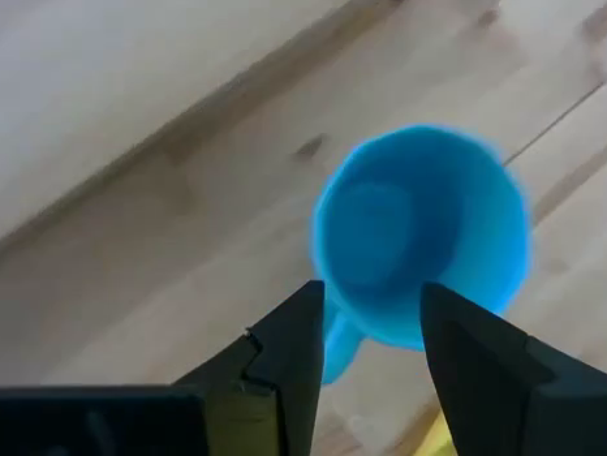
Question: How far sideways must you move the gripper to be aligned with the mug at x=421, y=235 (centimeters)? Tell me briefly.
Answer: Around 3.8 cm to the right.

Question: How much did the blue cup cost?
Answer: Can't tell from the photo.

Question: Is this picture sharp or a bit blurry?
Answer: It's a bit blurry, with soft edges throughout.

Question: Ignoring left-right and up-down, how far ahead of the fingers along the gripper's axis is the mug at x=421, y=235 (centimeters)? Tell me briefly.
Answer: About 12.8 cm along the axis.

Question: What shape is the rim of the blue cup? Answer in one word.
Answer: Round

